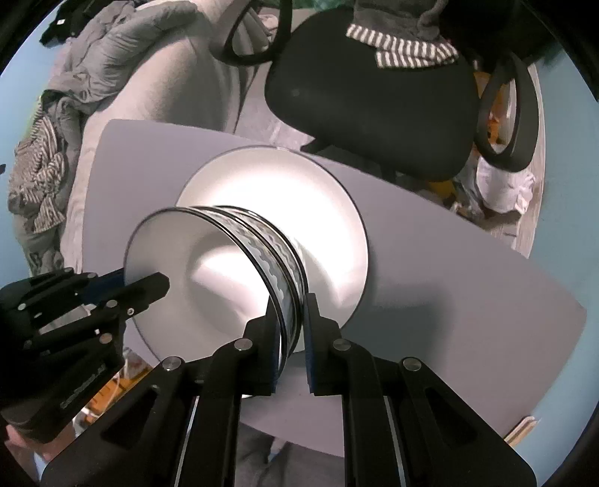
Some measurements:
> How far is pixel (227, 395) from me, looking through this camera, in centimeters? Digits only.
5.4
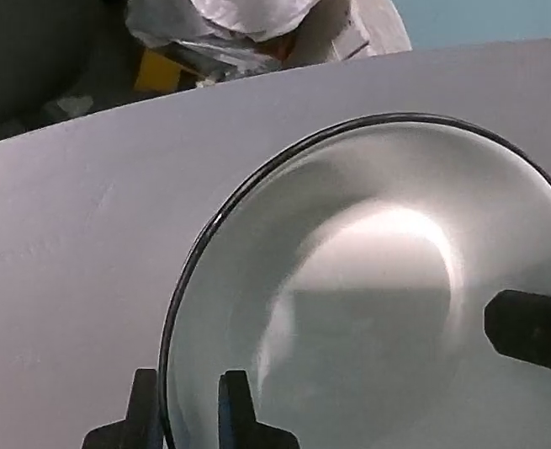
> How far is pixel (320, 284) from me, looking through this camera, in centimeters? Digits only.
15.3
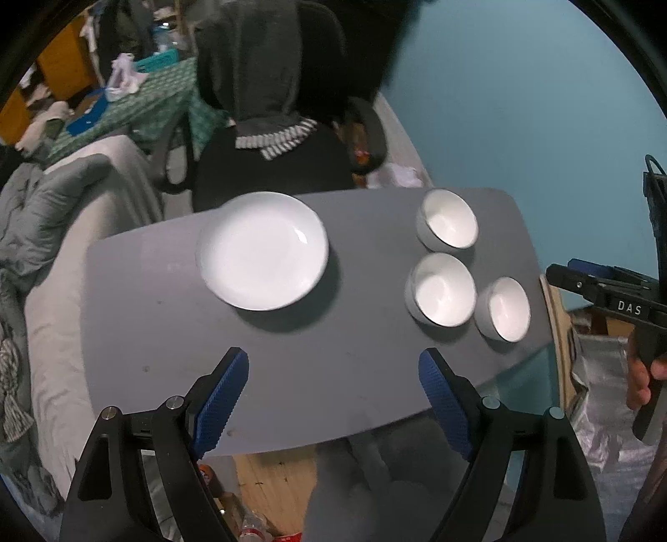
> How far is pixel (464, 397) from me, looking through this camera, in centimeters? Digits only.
7.5
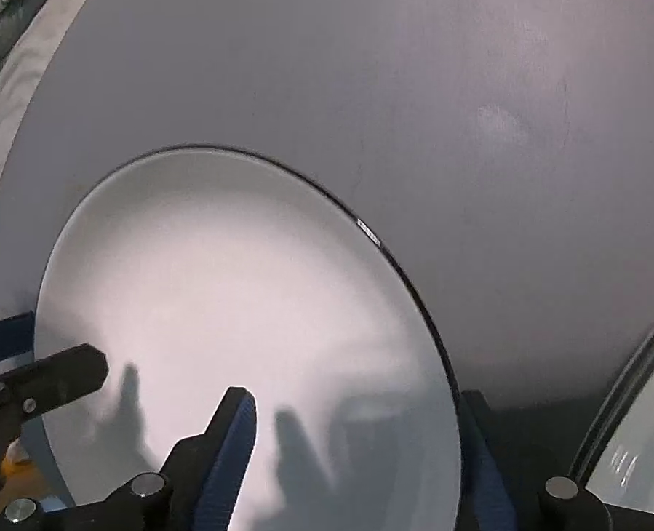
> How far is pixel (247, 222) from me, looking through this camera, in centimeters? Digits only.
10.8
